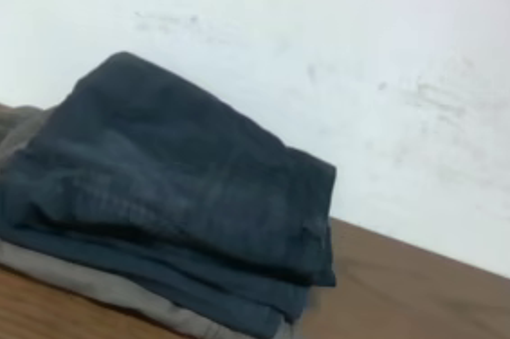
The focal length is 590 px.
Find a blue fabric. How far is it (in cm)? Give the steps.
Position in the image: (154, 190)
Edge pixels: (36, 135), (330, 249)
Size in pixels = sqrt((330 - 36)^2 + (249 - 135)^2) = 315 px
Physical size: about 22.9 cm
Depth = focal length * physical size / size in pixels = 590 * 22.9 / 315 = 42.9 cm
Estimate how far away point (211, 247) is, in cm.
39.6
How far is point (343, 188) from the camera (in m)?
0.590
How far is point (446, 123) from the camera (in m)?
0.539
